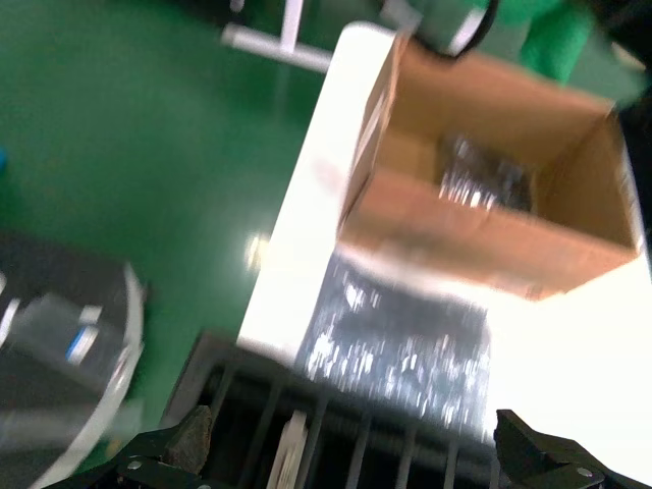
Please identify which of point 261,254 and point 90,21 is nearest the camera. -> Point 261,254
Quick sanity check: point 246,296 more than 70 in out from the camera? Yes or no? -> No
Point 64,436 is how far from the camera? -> About 28.8 in
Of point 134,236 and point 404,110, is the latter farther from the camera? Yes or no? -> No
